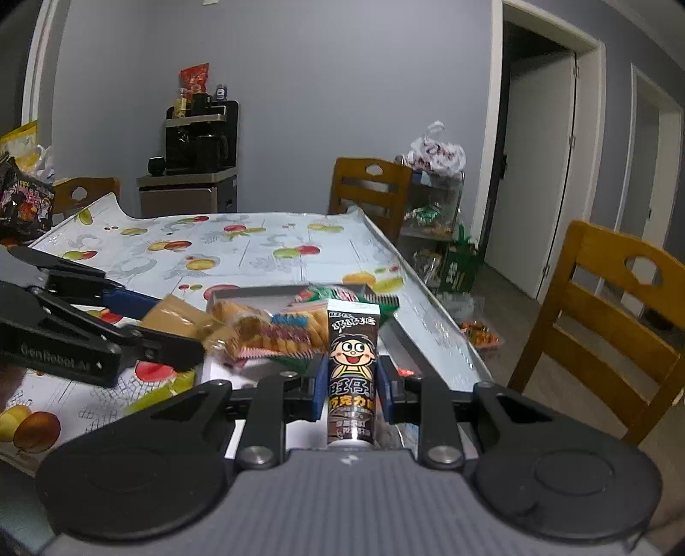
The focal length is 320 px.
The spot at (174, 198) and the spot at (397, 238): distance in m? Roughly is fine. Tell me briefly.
Straight line: 1.1 metres.
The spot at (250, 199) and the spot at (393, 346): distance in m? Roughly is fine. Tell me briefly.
Straight line: 1.5 metres.
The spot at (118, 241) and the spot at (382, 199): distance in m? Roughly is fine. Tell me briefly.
Straight line: 1.2 metres.
